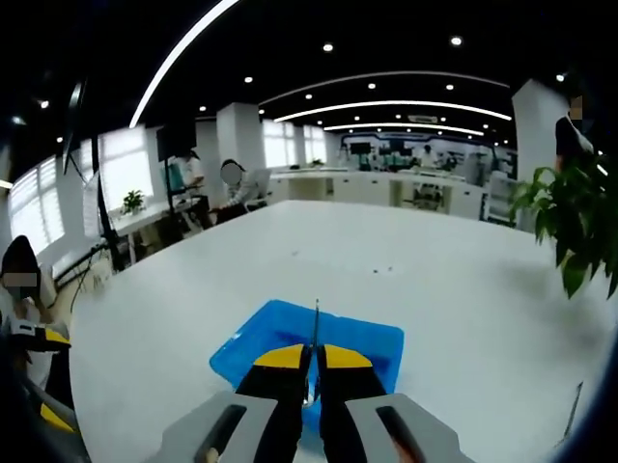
> How far back from the lens is the point at (207, 361)? Use a full sentence.
From where the picture was taken, the point at (207, 361) is about 21.3 cm away.
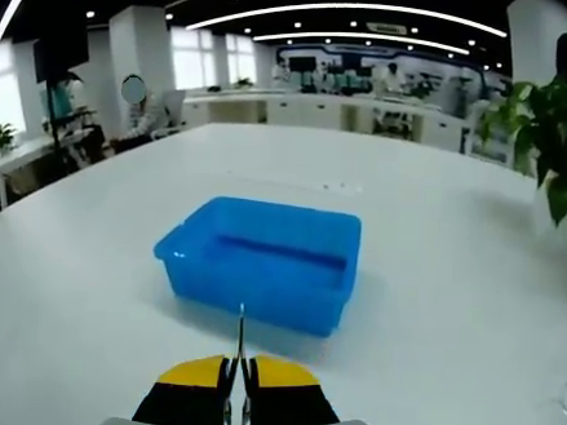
> How far back from the lens is the point at (280, 78)? Use a full sentence.
From where the picture was taken, the point at (280, 78) is about 535.4 cm away.
